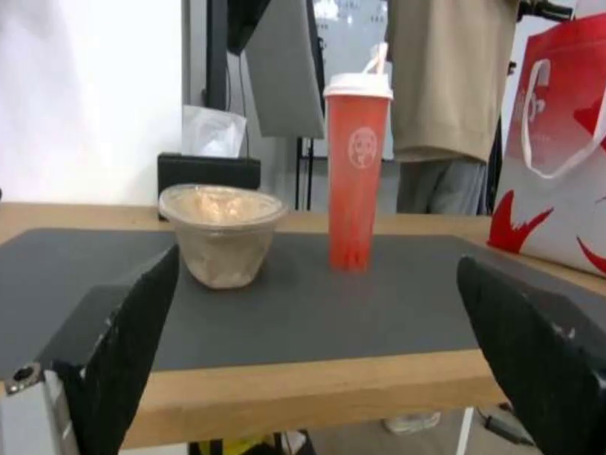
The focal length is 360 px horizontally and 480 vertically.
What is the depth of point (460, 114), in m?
1.146
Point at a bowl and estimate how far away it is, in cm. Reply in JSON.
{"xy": [223, 225], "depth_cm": 33.8}
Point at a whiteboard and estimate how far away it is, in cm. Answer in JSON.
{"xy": [350, 24], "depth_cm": 272.2}
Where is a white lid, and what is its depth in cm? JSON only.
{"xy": [362, 84], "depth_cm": 43.0}
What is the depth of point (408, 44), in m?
1.252
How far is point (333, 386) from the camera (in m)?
0.268
